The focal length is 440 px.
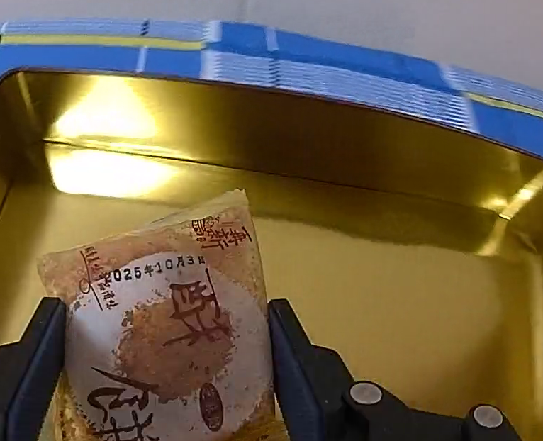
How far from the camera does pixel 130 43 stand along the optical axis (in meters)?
0.230

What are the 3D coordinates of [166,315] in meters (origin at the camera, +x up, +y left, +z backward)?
(-0.024, 0.026, -0.107)

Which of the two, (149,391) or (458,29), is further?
(458,29)

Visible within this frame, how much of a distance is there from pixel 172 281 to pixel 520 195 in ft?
0.631

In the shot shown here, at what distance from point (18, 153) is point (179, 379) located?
136mm

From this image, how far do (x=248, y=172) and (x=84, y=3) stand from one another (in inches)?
7.27

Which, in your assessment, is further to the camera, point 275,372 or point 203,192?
point 203,192

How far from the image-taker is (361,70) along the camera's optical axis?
10.38 inches

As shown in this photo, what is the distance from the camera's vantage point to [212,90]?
168 millimetres

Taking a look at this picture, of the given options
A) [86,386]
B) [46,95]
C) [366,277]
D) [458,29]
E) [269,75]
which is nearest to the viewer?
[86,386]

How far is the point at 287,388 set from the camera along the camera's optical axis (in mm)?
95

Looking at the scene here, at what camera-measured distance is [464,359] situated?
7.34 inches

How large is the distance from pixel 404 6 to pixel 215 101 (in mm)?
204

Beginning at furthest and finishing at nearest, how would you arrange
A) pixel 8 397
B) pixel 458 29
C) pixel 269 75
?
1. pixel 458 29
2. pixel 269 75
3. pixel 8 397

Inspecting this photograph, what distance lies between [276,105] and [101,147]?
0.085m

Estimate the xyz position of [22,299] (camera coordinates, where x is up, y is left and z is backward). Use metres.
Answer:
(-0.034, 0.100, -0.156)

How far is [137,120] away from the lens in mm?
180

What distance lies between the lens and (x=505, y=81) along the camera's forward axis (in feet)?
1.003

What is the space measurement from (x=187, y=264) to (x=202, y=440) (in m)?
0.047

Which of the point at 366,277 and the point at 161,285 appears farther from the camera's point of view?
the point at 366,277

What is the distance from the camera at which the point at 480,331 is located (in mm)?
196

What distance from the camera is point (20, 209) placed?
0.172 metres

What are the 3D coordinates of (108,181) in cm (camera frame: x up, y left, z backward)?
(1.8, 7.4, -18.9)
